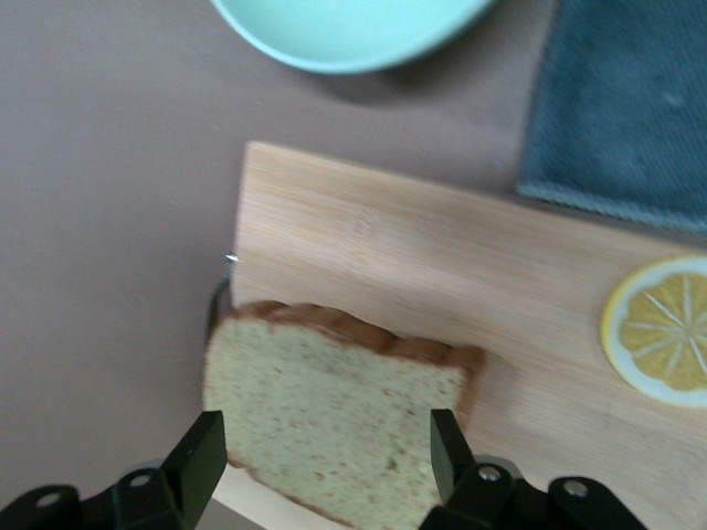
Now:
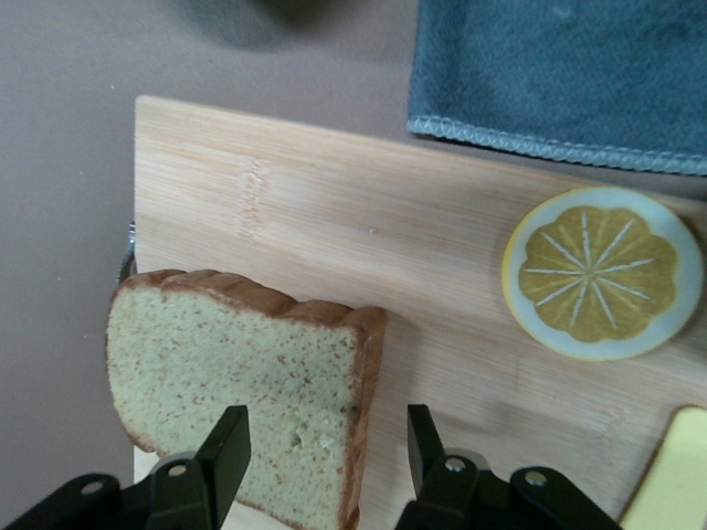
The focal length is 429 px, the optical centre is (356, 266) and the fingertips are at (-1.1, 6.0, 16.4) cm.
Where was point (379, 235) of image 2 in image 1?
[483, 283]
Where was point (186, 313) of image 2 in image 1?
[292, 344]
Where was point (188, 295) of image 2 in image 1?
[296, 329]
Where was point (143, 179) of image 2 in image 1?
[247, 217]
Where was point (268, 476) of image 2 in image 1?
[361, 496]
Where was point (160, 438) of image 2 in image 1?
[252, 456]
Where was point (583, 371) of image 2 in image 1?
[674, 415]
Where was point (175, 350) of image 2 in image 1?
[277, 377]
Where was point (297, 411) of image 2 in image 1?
[397, 439]
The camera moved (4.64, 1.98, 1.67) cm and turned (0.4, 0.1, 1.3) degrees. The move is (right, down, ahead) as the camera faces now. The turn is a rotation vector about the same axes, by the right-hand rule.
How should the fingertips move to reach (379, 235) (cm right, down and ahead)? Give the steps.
Match in image 1: (483, 283)
Lens distortion: small
Corrected for the turn = (483, 283) rotated by (-0.4, -0.1, -1.3) degrees = (483, 283)
Disparity in x = 483 − 379 = 104 px
Pixels from centre = 483 − 356 = 127 px
Depth = (focal length × move right − pixels from centre × move ahead) / disparity = (429 × 4.64 − 127 × 1.67) / 104 = (1990.56 − 212.09) / 104 = 1778.47 / 104 = 17.1 cm
Right of the camera = (x − centre x) × depth / focal length = (379 − 356) × 17.1 / 429 = 0.9 cm
Down from the camera = (y − centre y) × depth / focal length = (235 − 266) × 17.1 / 429 = -1.2 cm
Offset = (right, down, depth) − fingertips = (0.9, -1.2, 17.1) − (-1.1, 6.0, 16.4) = (2.0, -7.2, 0.7) cm
Would closing now pinch that exact spot? no
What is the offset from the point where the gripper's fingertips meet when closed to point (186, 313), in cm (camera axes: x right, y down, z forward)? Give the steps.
Match in image 1: (292, 344)
Lens distortion: small
Corrected for the turn = (292, 344) rotated by (-0.4, -0.1, -1.3) degrees = (293, 349)
Disparity in x = 293 − 186 = 107 px
Pixels from centre = 293 − 356 = -63 px
Depth = (focal length × move right − pixels from centre × move ahead) / disparity = (429 × 4.64 − (-63) × 1.67) / 107 = (1990.56 − (-105.21)) / 107 = 2095.77 / 107 = 19.6 cm
Right of the camera = (x − centre x) × depth / focal length = (186 − 356) × 19.6 / 429 = -7.8 cm
Down from the camera = (y − centre y) × depth / focal length = (313 − 266) × 19.6 / 429 = 2.1 cm
Offset = (right, down, depth) − fingertips = (-7.8, 2.1, 19.6) − (-1.1, 6.0, 16.4) = (-6.7, -3.9, 3.2) cm
Would closing now pinch that exact spot? no
